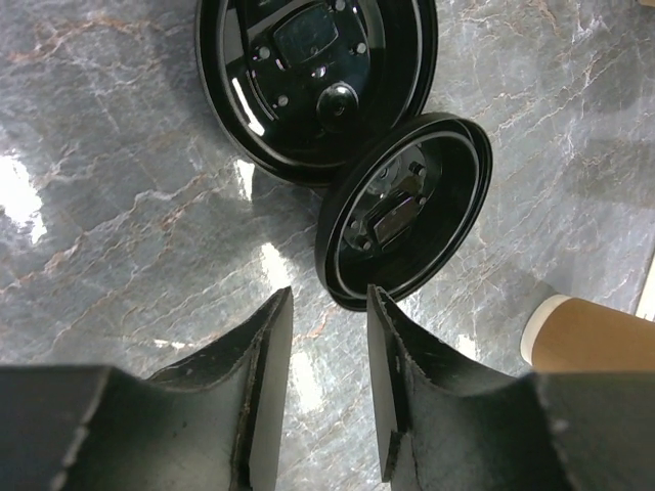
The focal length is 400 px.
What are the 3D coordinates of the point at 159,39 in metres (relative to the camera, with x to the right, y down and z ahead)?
(-0.056, -0.066, 0.127)

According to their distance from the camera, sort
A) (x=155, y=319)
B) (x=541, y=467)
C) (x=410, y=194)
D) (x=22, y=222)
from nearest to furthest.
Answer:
(x=541, y=467) → (x=22, y=222) → (x=155, y=319) → (x=410, y=194)

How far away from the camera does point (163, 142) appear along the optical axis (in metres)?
0.14

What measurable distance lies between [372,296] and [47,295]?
110mm

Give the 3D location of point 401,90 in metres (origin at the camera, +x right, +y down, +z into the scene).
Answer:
(0.026, -0.059, 0.151)

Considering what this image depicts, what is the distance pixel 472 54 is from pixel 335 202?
0.377 ft

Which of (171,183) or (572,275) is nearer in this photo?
(171,183)

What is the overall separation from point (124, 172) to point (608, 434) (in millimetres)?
144

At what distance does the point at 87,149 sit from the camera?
0.418 feet

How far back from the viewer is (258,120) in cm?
13.5

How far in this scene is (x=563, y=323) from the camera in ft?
0.93

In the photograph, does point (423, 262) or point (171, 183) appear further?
point (423, 262)

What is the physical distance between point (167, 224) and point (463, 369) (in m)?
0.12

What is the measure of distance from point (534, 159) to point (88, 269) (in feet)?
0.79

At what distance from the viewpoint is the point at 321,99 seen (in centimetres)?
14.8

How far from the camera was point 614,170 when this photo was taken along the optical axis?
0.965 ft

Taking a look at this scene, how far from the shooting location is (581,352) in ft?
0.87

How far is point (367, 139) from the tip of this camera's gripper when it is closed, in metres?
0.06

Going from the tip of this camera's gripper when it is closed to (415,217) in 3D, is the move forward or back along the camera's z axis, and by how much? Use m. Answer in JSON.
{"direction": "forward", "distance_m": 0.038}

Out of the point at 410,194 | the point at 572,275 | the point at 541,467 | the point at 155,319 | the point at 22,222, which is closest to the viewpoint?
the point at 541,467

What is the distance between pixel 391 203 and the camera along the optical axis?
174 millimetres

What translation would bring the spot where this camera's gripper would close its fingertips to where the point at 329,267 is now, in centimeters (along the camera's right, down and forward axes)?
(0.0, -1.1, 0.0)

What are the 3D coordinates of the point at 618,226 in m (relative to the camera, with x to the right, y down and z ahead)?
(0.234, -0.017, 0.326)

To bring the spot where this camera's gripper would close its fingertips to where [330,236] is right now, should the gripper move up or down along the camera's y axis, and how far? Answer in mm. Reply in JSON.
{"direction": "up", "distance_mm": 22}

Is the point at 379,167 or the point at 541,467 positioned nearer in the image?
the point at 541,467

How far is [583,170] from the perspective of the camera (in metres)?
0.27

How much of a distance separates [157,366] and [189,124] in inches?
3.86
